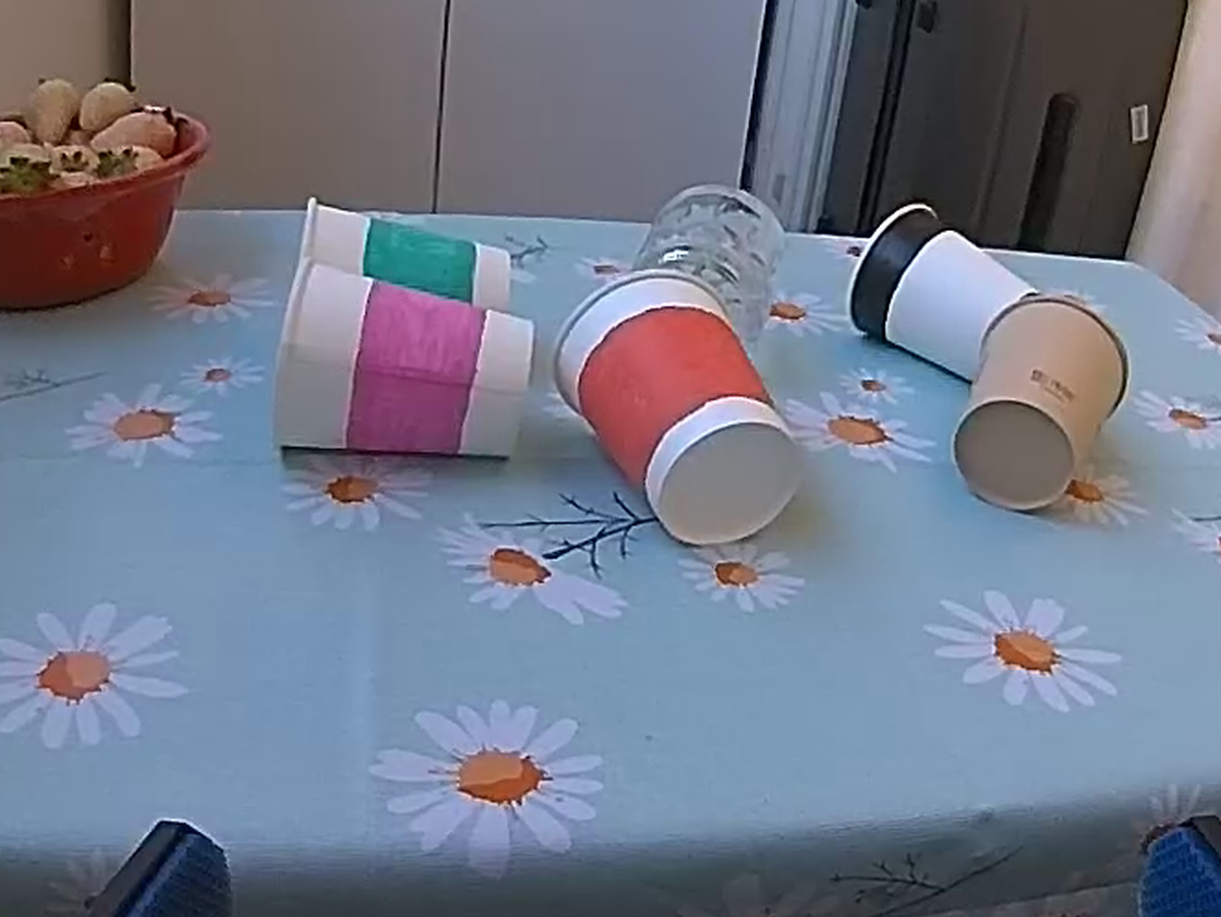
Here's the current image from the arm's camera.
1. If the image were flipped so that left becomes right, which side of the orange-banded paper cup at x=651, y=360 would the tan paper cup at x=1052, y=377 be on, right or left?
Left
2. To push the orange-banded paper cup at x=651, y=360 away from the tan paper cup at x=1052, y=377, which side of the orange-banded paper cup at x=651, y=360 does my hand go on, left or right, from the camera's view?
Right
